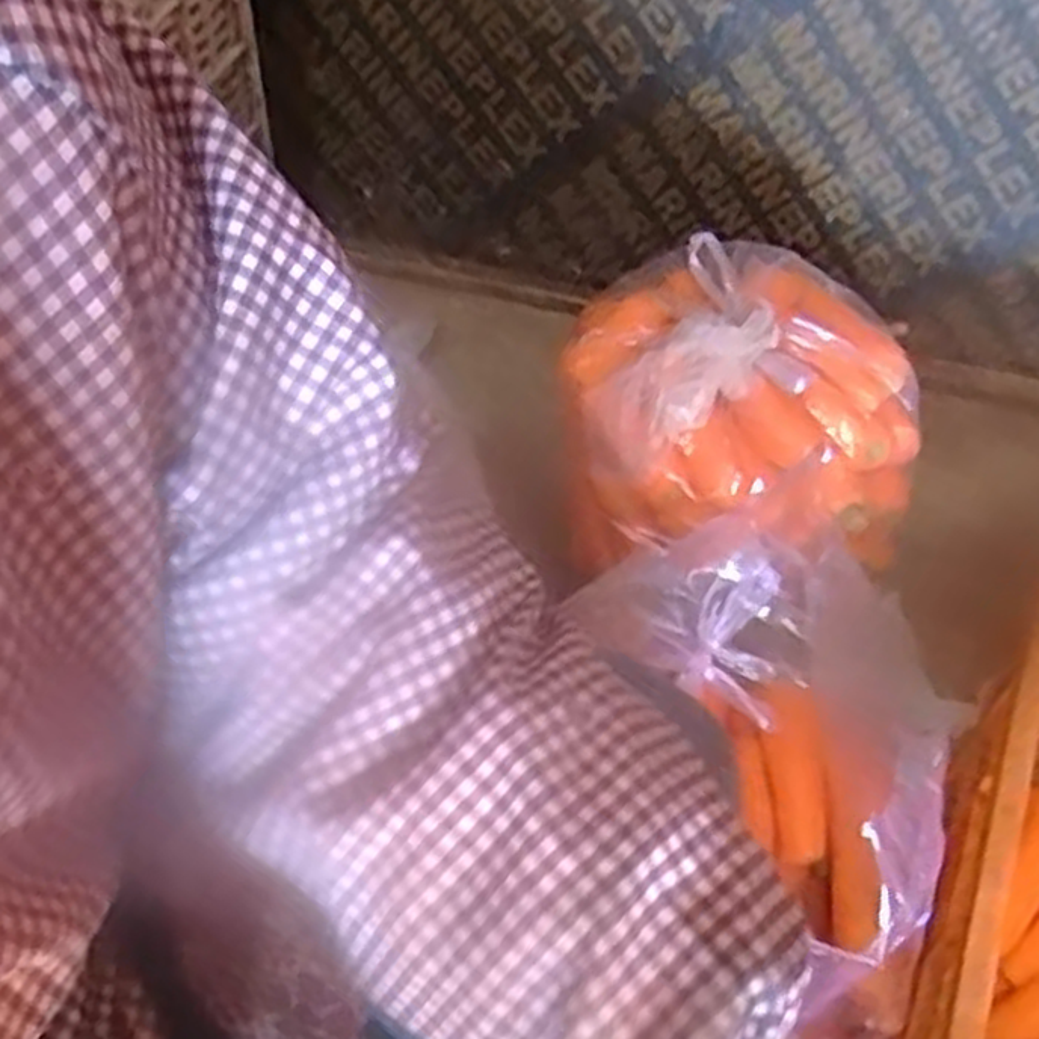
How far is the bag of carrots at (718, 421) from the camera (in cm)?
75.4
